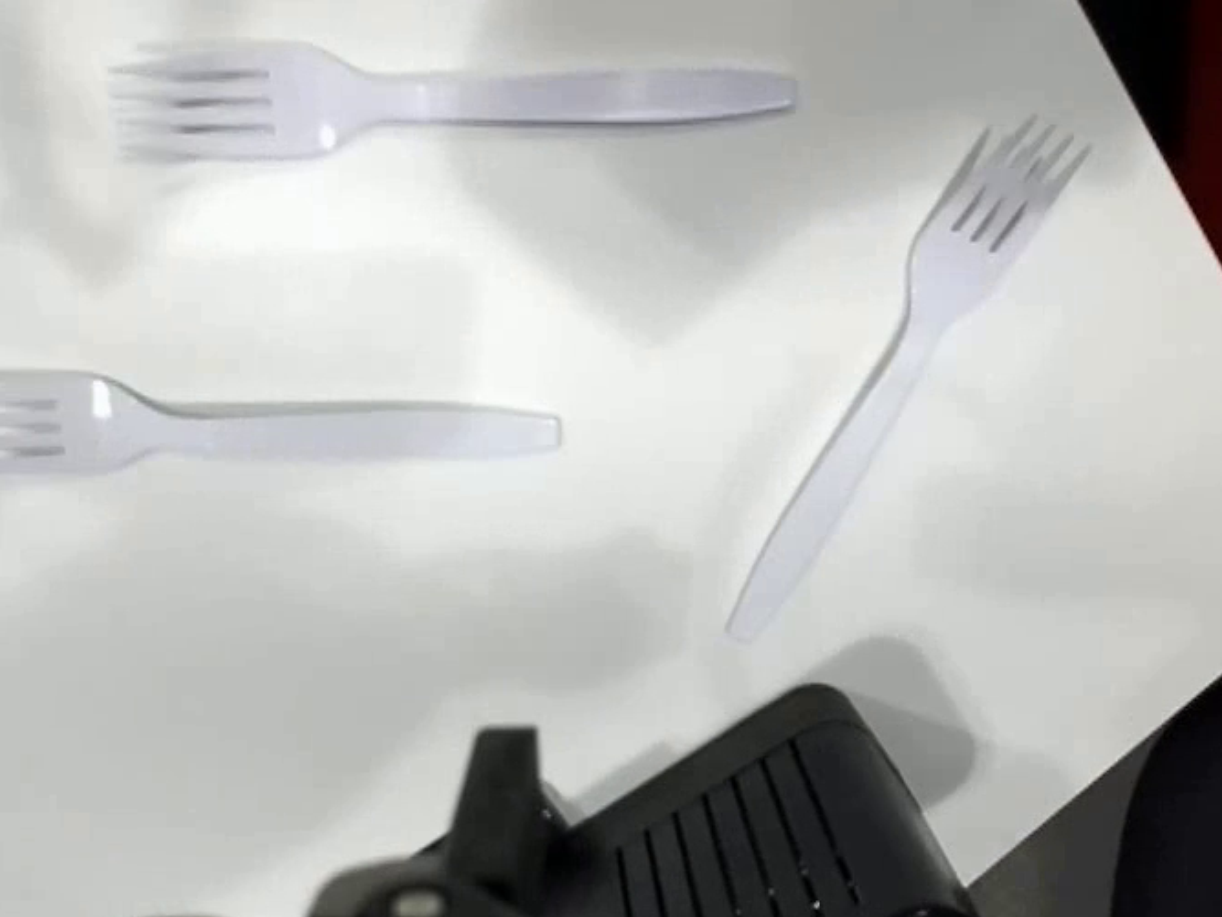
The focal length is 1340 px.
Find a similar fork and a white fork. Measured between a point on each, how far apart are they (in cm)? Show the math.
Similar fork: at (240, 97), depth ≈ 32.0 cm
White fork: at (1012, 176), depth ≈ 34.7 cm
Offset across the image ≈ 19.1 cm
Depth offset = 34.7 - 32.0 = 2.7 cm
Total distance = √(offset across the image² + depth offset²) = √(19.1² + 2.7²) = 19.3 cm
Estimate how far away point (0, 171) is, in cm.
32.1
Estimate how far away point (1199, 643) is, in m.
0.413
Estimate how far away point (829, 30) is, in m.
0.327
